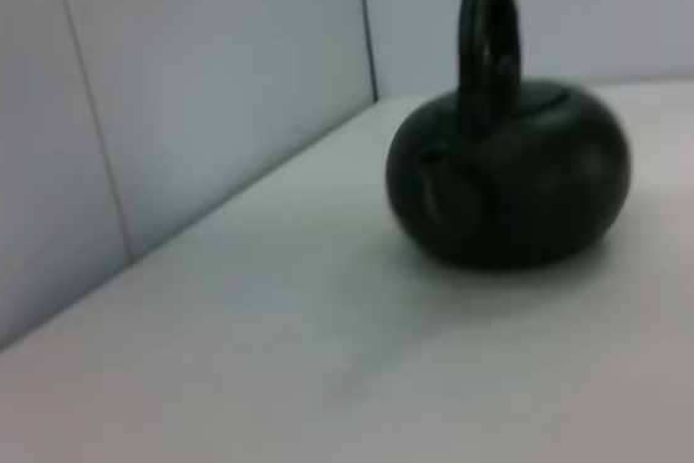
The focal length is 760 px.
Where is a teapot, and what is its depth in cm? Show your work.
Position in the image: (508, 188)
Edges: (394, 213), (564, 84)
Apparent size = √((564 - 394)² + (213 - 84)²) = 213 px
Real size ≈ 11.5 cm
Depth = focal length · real size / apparent size = 760 · 11.5 / 213 = 41.0 cm
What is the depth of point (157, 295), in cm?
47.3
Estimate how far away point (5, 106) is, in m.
0.45
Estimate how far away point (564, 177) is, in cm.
38.3
